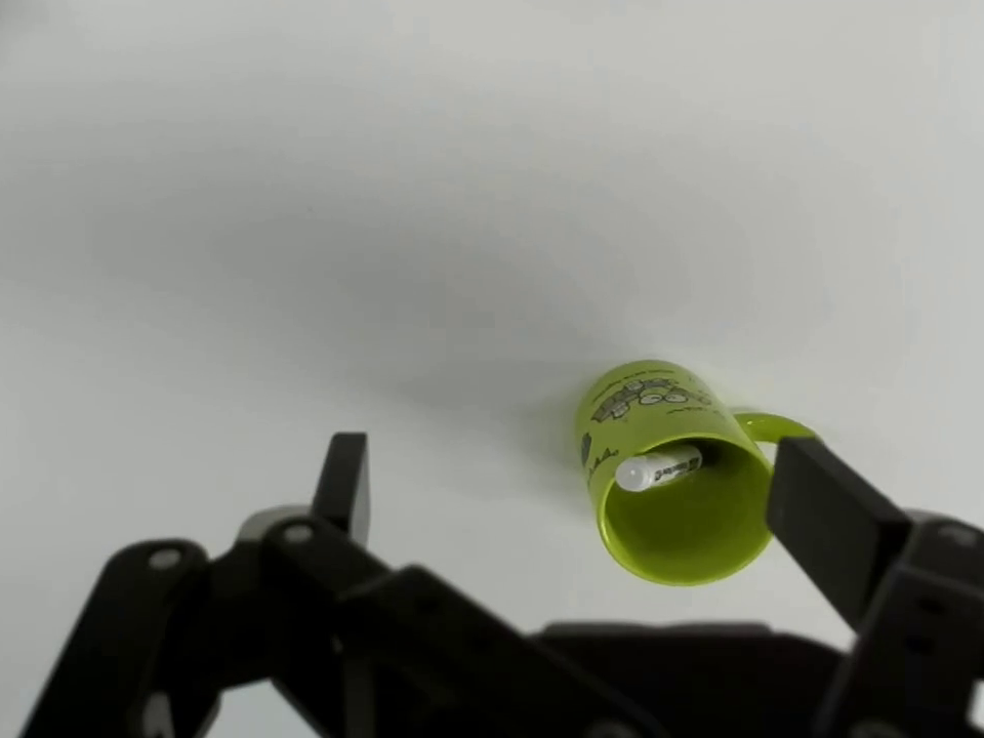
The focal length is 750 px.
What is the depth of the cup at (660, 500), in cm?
38.1
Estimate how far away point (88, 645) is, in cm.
9.1
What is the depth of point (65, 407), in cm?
45.8
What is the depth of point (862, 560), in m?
0.128
